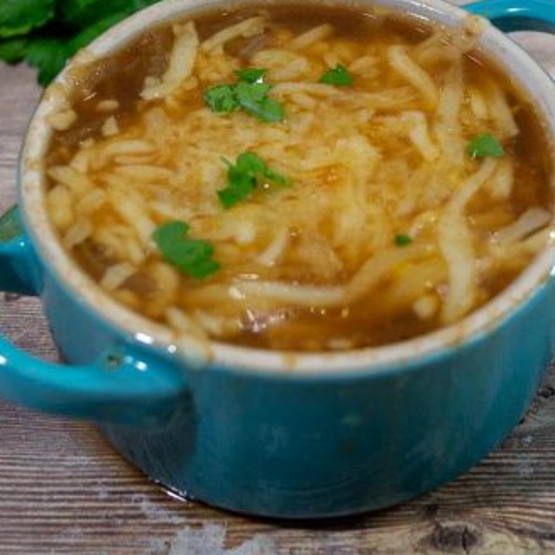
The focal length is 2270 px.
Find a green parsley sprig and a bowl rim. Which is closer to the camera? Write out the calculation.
Green parsley sprig: at (246, 97), depth: about 48.8 cm
Bowl rim: at (308, 361), depth: about 42.8 cm
Comparison: 42.8 < 48.8
Closer to the camera: bowl rim
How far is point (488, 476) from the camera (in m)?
0.480
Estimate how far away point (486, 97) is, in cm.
48.9
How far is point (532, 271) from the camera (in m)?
0.446
